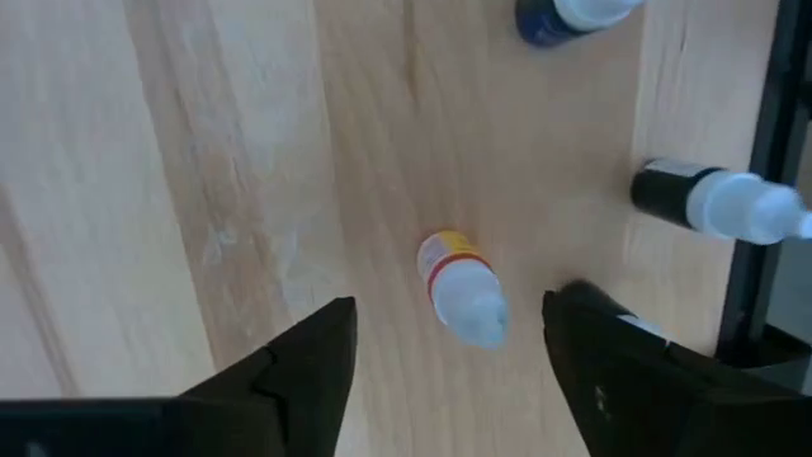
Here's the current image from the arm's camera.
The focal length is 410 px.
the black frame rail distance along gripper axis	42 mm
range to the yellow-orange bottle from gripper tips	16 mm
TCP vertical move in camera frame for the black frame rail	up
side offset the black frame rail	right: 109 mm
